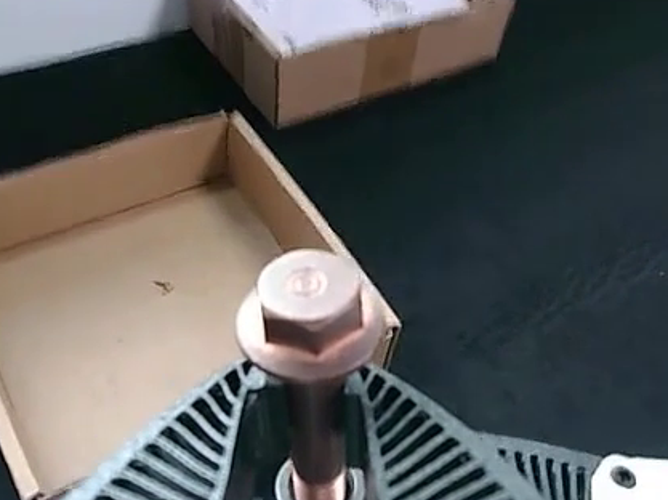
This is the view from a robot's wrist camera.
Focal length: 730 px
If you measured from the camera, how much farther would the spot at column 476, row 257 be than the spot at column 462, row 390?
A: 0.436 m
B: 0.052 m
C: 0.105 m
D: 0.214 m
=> B
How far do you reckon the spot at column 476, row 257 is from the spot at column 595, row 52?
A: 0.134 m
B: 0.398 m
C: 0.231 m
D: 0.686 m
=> C
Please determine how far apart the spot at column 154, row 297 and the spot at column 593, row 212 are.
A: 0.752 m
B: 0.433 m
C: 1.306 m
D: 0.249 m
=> D
